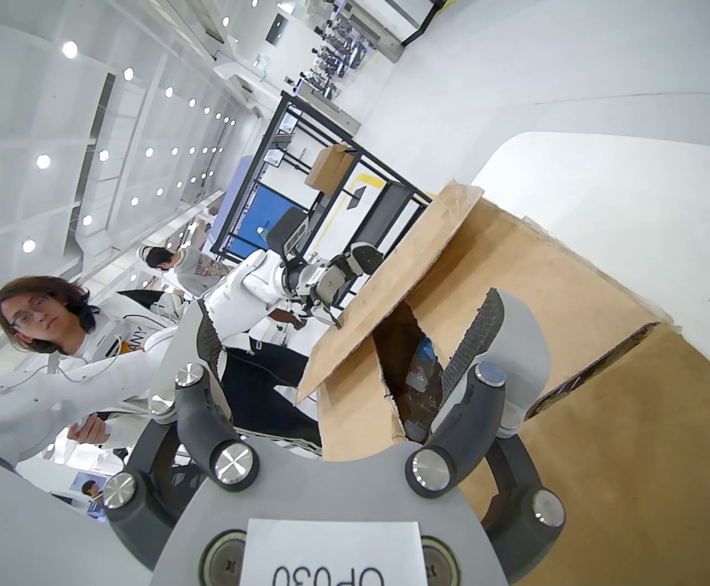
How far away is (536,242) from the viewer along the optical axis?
180mm

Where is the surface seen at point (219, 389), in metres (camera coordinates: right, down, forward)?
(-0.038, 0.033, 0.083)

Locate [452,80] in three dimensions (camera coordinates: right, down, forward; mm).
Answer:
(899, -1617, 2036)

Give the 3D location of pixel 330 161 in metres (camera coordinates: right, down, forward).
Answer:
(-0.055, -0.562, 1.242)

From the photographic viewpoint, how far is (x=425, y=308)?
9.87 inches

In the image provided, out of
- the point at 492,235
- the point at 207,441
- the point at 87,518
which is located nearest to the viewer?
the point at 207,441

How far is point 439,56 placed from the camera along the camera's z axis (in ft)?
7.971

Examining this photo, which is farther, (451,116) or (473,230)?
(451,116)

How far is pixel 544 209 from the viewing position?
35.0 cm

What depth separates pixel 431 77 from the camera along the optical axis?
240.7 cm

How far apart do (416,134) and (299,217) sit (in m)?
2.283

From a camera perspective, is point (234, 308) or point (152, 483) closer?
point (152, 483)

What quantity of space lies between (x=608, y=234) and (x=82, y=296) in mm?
1345

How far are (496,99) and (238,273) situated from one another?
5.964ft

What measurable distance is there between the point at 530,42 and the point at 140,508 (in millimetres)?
2292

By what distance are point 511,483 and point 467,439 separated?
0.087 feet

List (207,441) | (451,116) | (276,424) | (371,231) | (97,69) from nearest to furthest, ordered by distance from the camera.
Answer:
(207,441)
(276,424)
(371,231)
(451,116)
(97,69)

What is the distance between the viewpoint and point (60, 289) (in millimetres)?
836

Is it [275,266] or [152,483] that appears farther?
[275,266]

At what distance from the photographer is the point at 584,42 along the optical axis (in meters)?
1.060

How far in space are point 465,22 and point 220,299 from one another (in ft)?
10.685

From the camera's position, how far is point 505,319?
0.084 m

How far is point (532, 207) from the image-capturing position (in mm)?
369
